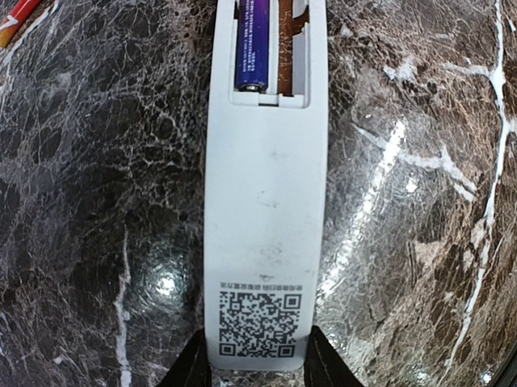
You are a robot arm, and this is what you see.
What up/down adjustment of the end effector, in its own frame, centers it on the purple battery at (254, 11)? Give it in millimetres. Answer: Up: 110 millimetres.
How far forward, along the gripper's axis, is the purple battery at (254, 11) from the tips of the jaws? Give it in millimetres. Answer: About 31 millimetres.
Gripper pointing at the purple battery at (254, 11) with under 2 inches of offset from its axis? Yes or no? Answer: No.
